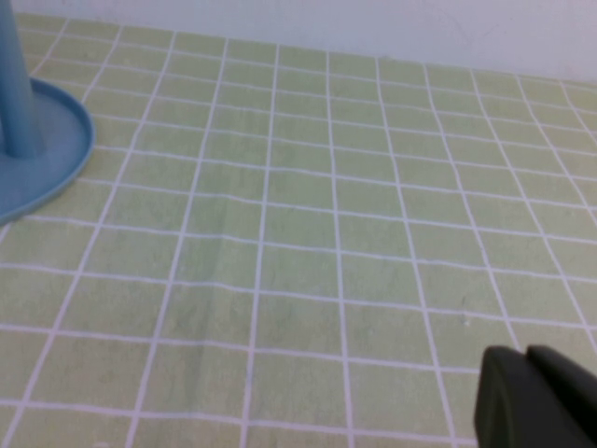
range delta the point at (181, 150) minus the point at (198, 349) (cm): 12.1
the point at (198, 349) → the point at (181, 150) length (cm): 17.5
true distance the point at (162, 184) to the point at (241, 320) (cm): 12.5
more distant: the point at (335, 264) or the point at (302, 82): point at (302, 82)
depth reading for the point at (58, 68) (cm): 47.0
real distance the point at (335, 264) to the point at (58, 68) (cm): 29.3
